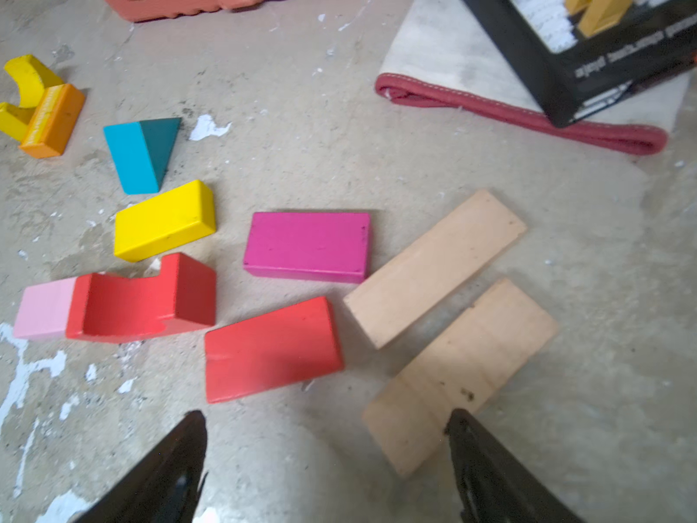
From the image, estimate how long the tan plank at (472, 235) really is.
Answer: around 75 mm
The yellow block at (173, 219) or the tan plank at (472, 235): which one is farther away from the camera?
Answer: the yellow block
Could you work out the distance between the red block at (278, 349) and the tan plank at (472, 235)?
Answer: around 93 mm
